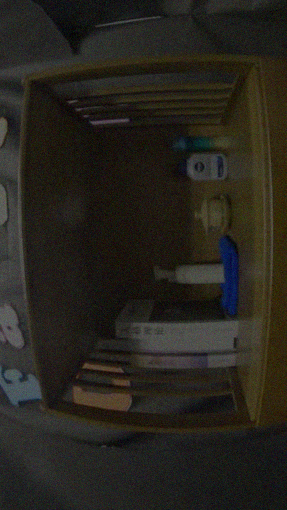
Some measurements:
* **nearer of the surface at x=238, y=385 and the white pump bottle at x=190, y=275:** surface at x=238, y=385
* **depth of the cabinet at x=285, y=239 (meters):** 0.340
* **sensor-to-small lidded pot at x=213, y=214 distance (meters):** 0.622
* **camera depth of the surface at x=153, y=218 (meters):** 0.720
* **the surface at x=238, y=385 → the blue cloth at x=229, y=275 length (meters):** 0.217
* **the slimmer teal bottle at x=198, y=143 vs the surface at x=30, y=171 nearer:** surface at x=30, y=171
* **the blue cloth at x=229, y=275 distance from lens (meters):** 0.567
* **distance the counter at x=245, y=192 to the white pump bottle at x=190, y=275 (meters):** 0.270
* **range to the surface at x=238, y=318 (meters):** 0.561
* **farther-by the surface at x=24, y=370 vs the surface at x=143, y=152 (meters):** 0.598
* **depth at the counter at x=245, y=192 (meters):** 0.469
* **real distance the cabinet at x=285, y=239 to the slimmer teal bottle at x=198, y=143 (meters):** 0.398
